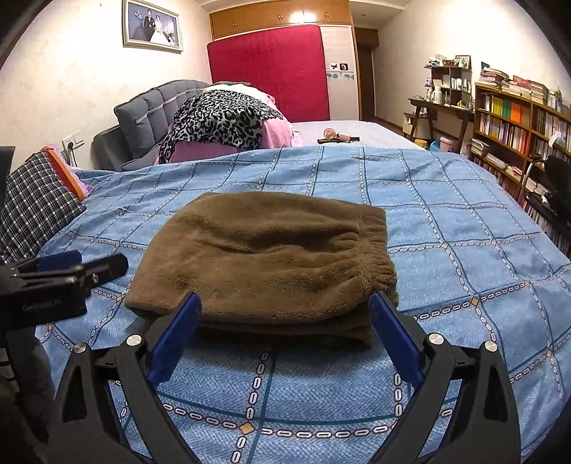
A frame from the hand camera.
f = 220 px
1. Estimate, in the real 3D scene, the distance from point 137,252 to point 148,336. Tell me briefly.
As the crow flies, point 137,252 to point 148,336 is 38.9 cm.
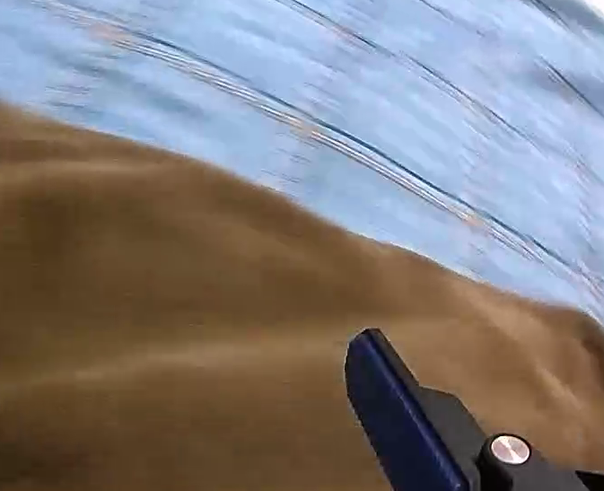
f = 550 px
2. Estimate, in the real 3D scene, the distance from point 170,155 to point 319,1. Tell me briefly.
As the crow flies, point 170,155 to point 319,1 is 28.0 cm.
